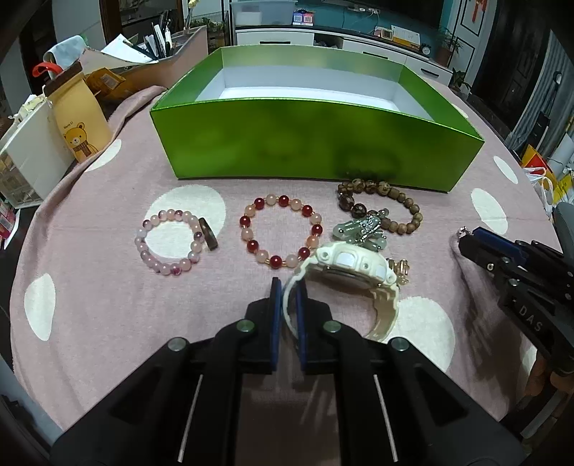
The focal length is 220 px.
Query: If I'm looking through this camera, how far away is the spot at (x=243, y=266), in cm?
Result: 14.0 centimeters
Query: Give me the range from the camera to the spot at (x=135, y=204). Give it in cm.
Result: 16.3 centimeters
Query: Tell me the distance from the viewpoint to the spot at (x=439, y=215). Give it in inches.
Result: 6.7 inches
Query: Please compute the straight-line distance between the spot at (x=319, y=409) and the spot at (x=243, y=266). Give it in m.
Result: 0.103 meters
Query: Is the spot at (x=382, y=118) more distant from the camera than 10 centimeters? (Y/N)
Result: Y
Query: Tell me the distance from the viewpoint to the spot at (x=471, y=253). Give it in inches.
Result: 5.0 inches
